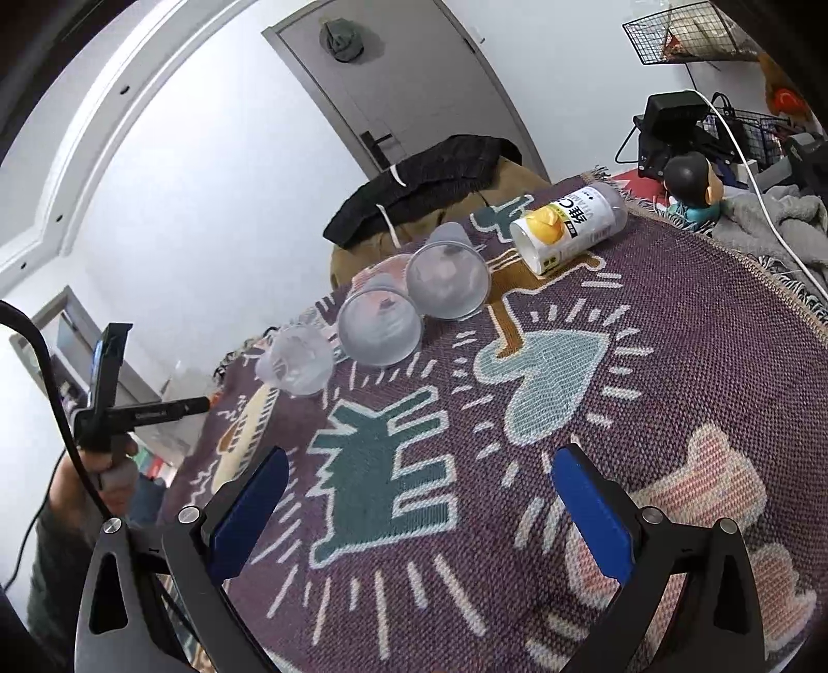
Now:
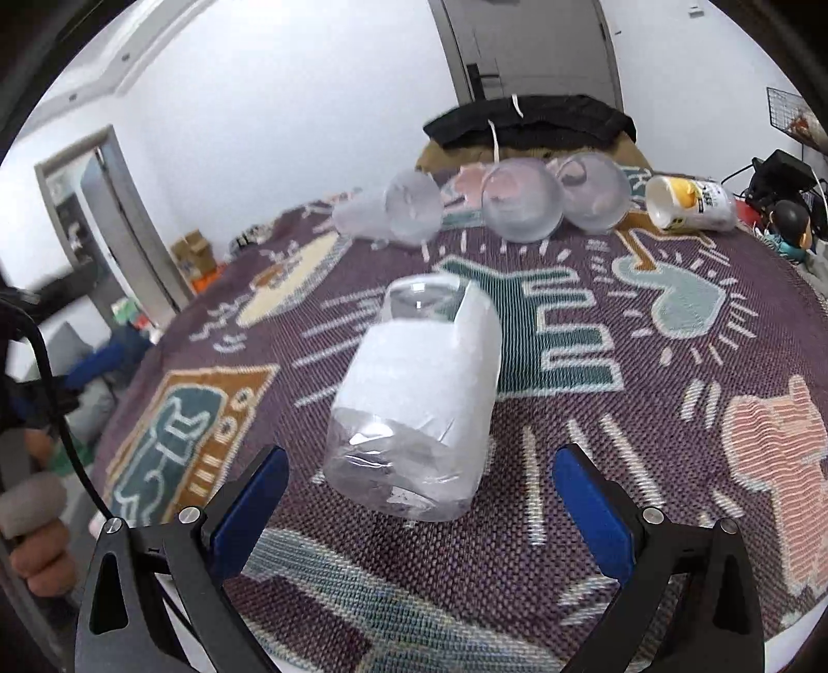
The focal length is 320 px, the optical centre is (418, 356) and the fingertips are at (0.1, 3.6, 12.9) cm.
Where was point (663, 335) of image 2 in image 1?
[513, 444]
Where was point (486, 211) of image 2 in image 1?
[350, 348]
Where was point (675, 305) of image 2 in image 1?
[534, 395]
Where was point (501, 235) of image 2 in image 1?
[373, 364]
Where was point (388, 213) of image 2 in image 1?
[281, 377]
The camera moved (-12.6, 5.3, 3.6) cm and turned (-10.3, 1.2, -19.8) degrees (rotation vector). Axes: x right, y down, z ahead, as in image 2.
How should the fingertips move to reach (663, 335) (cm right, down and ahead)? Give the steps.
In image 1: (513, 444)
Lens distortion: too large to triangulate
Depth ≈ 17.0 cm
Right of the camera ≈ 16.6 cm
Down from the camera ≈ -1.4 cm
From the fingertips = (right, down, depth) - fingertips = (16.6, -1.4, 17.0) - (0.1, 3.6, 12.9) = (16.5, -5.0, 4.1) cm
If I closed now, would that point be between the fingertips? no
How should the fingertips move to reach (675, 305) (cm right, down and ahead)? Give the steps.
In image 1: (534, 395)
Lens distortion: too large to triangulate
Depth ≈ 18.4 cm
Right of the camera ≈ 19.6 cm
Down from the camera ≈ -3.9 cm
From the fingertips = (right, down, depth) - fingertips = (19.6, -3.9, 18.4) - (0.1, 3.6, 12.9) = (19.5, -7.5, 5.5) cm
If I closed now, would that point be between the fingertips? no
